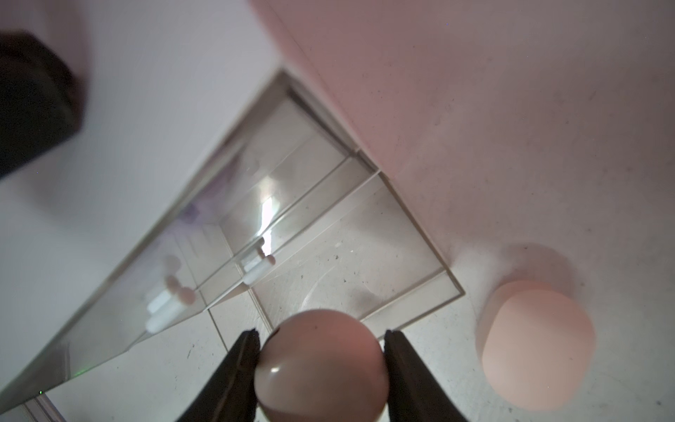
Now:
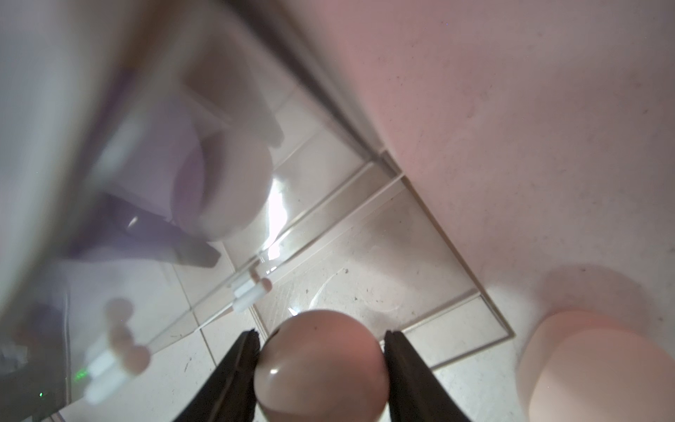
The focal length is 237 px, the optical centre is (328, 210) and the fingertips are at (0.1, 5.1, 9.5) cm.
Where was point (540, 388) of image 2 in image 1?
[489, 343]
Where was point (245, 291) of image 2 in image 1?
[254, 265]
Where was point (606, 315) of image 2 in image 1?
[542, 283]
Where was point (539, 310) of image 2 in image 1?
[493, 282]
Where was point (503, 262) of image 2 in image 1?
[464, 245]
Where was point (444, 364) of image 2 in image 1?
[412, 322]
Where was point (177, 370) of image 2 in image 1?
[180, 356]
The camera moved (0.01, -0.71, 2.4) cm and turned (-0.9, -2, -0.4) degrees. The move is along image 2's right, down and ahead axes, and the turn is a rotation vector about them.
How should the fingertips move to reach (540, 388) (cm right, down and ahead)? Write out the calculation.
In image 1: (489, 343)
Lens distortion: small
Without the rotation = (489, 343) rotated by (0.9, 2, 0.4) degrees = (499, 343)
Shift in y = 343 - 388 = -45 px
Pixels from centre = 343 - 210 = 133 px
Depth = (focal length × move down - pixels from centre × move ahead) / shift = (237 × (-0.71) - 133 × 2.4) / (-45) = (-168.27 - 319.2) / (-45) = -487.47 / (-45) = 10.8 cm
Right of the camera ≈ 9.7 cm
Down from the camera ≈ 7.6 cm
From the fingertips = (right, down, depth) - fingertips = (9.7, 7.6, 10.8) - (0.1, 5.1, 9.5) = (9.6, 2.5, 1.3) cm
Between the fingers? no
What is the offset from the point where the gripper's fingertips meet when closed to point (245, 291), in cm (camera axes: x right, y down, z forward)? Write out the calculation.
In image 1: (254, 265)
Lens distortion: small
Without the rotation = (254, 265) rotated by (0.9, 2, 0.4) degrees = (263, 260)
Shift in y = 260 - 291 = -31 px
Pixels from centre = 260 - 210 = 50 px
Depth = (focal length × move down - pixels from centre × move ahead) / shift = (237 × (-0.71) - 50 × 2.4) / (-31) = (-168.27 - 120) / (-31) = -288.27 / (-31) = 9.3 cm
Right of the camera ≈ -3.2 cm
Down from the camera ≈ 2.9 cm
From the fingertips = (right, down, depth) - fingertips = (-3.2, 2.9, 9.3) - (0.1, 5.1, 9.5) = (-3.3, -2.2, -0.2) cm
Between the fingers? no
